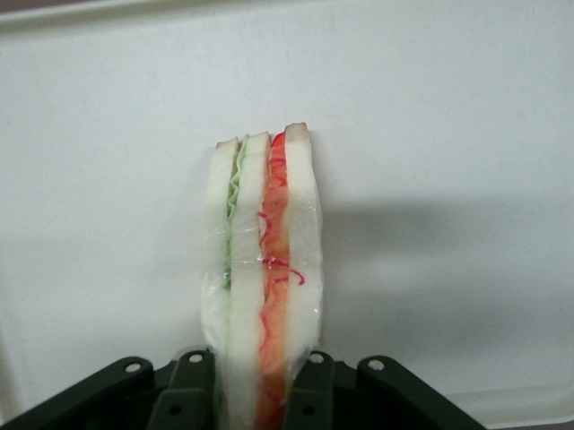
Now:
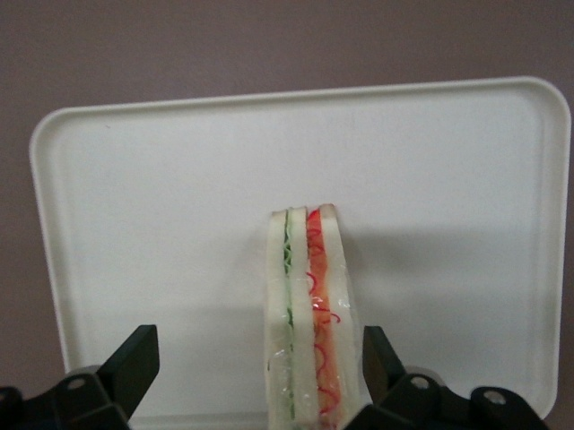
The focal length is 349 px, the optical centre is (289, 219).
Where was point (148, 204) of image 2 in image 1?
[69, 158]
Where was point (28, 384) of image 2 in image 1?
out of view
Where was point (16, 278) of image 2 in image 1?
out of view
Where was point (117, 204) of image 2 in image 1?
[28, 161]
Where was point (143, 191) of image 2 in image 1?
[60, 140]
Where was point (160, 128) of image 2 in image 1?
[72, 51]
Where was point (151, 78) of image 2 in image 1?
out of view
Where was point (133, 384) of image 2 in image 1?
on the gripper
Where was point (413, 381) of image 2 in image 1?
on the gripper
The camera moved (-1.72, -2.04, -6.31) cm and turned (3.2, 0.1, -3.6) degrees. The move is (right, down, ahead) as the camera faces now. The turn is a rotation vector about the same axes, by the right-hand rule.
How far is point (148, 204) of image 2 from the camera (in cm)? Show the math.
Same point in image 1: (69, 158)
Lens distortion: small
Without the rotation = (69, 158) rotated by (-3.2, -0.1, 3.6) degrees = (74, 164)
Parallax in x = 74 - 148 = -74 px
Pixels from centre = 74 - 289 = -215 px
Depth = (focal length · move right - pixels from centre · move ahead) / parallax = (349 · (-1.72) - (-215) · (-6.31)) / (-74) = (-600.28 - 1356.65) / (-74) = -1956.93 / (-74) = 26.4 cm
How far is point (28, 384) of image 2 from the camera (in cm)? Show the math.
Same point in image 1: out of view, so can't triangulate
Depth ≈ 28.6 cm
